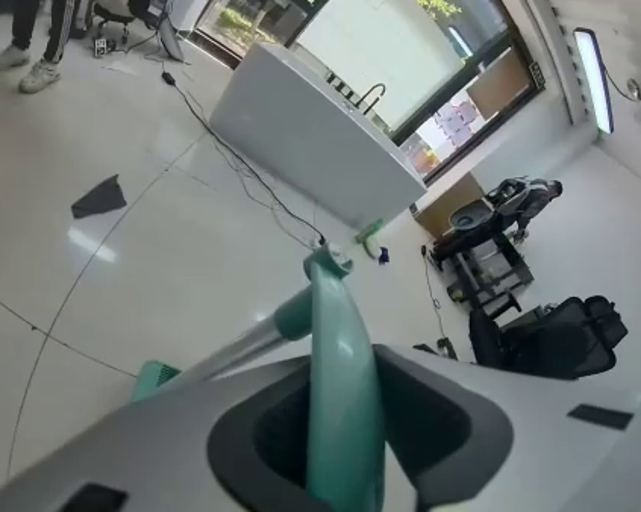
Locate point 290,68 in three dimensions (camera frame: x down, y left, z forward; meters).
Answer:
(-1.509, 0.304, 1.538)

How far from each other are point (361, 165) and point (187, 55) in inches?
129.35

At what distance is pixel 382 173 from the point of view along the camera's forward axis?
214.4cm

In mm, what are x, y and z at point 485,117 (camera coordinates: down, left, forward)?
(-2860, -3341, 3446)

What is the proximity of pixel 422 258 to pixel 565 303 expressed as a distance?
87.22 inches

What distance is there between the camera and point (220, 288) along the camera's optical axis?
4.292ft

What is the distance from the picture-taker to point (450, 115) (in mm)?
3551

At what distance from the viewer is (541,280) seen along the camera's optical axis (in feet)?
10.104

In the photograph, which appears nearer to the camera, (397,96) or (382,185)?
(382,185)

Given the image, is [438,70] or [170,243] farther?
[438,70]

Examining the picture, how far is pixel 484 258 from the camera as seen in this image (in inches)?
148.83

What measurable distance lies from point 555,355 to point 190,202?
3219 millimetres

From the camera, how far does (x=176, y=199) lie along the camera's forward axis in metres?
1.437

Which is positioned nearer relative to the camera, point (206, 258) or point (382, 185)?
point (206, 258)

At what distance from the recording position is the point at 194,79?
2.369 meters

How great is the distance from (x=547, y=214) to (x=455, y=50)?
3747 millimetres

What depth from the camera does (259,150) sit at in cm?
212.6

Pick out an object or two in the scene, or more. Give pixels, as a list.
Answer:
- window [450, 126]
